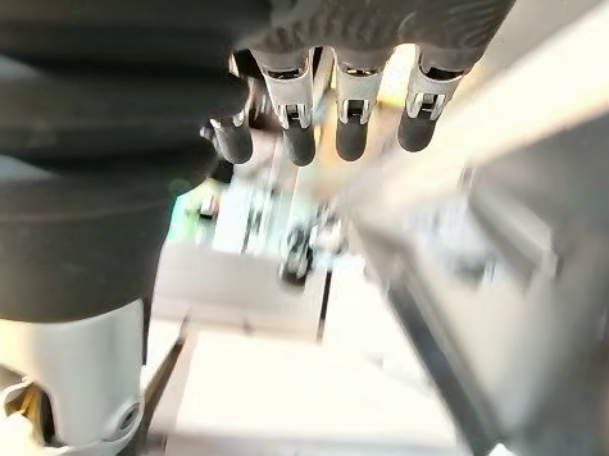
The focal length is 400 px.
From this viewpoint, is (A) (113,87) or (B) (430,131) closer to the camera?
(A) (113,87)

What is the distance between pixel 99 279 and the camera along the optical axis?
0.220 feet

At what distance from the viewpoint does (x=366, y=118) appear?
162 mm

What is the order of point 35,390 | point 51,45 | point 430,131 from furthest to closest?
1. point 430,131
2. point 35,390
3. point 51,45

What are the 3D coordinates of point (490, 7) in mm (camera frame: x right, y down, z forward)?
(34, -40, 80)

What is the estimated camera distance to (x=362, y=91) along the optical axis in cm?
14.5

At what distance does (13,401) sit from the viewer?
72mm

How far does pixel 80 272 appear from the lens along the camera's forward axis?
0.064 m

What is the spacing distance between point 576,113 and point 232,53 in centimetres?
39.0

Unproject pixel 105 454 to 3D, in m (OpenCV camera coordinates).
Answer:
(-0.043, 0.048, 0.082)

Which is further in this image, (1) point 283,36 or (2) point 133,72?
(1) point 283,36

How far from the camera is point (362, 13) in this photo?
77 millimetres

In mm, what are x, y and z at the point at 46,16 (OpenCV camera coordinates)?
(-28, -23, 46)

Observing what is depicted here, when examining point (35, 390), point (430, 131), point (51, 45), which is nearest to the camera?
point (51, 45)

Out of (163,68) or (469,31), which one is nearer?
(163,68)

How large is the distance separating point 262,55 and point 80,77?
0.222 feet

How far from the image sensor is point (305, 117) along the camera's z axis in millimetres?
162

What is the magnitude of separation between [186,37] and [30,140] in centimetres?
2.4

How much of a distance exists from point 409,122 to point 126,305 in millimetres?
121

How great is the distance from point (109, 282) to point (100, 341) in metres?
0.013

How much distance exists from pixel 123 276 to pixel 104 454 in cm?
4.3

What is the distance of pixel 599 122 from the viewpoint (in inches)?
13.60

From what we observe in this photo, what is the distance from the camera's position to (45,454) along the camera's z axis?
0.077 meters
